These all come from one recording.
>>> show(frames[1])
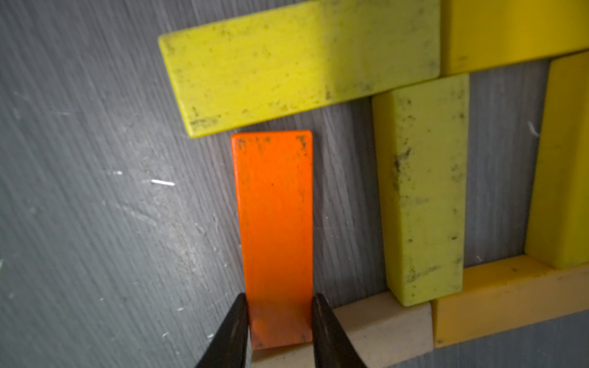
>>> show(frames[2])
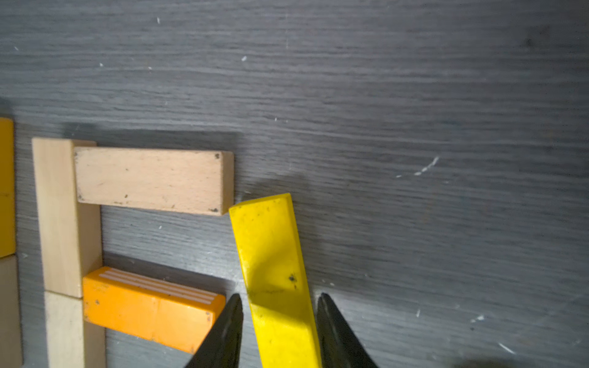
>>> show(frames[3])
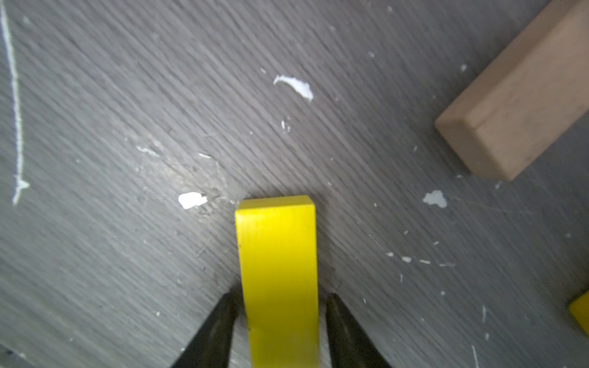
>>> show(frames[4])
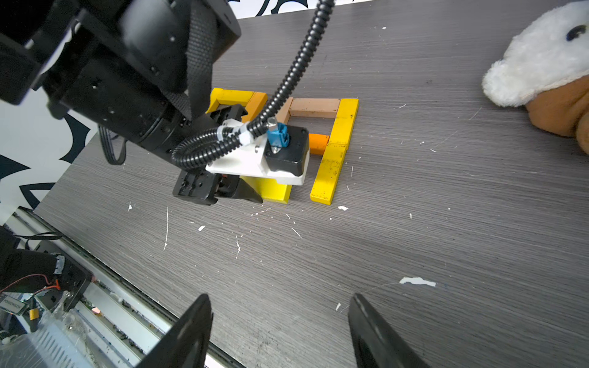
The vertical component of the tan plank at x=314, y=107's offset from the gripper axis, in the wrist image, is 4.2 cm up.
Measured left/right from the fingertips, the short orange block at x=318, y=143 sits 4.9 cm right.
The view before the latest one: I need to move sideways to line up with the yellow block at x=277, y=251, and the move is 0.3 cm left.
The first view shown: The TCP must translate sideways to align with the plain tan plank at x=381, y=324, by 4.4 cm right.
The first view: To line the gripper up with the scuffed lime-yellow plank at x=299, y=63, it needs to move 0.4 cm right.
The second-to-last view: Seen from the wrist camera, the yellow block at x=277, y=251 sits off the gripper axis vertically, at 3.4 cm up.
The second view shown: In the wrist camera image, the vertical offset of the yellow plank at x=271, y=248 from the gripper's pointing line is 2.1 cm up.
